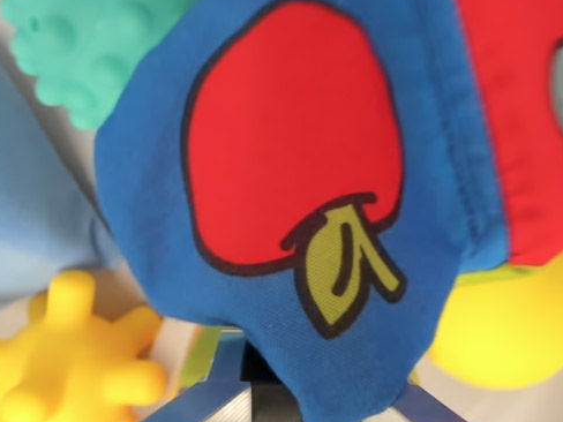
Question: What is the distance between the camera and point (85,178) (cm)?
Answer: about 22.8 cm

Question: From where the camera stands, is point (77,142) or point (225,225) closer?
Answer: point (225,225)

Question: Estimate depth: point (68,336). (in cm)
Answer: about 20.9 cm

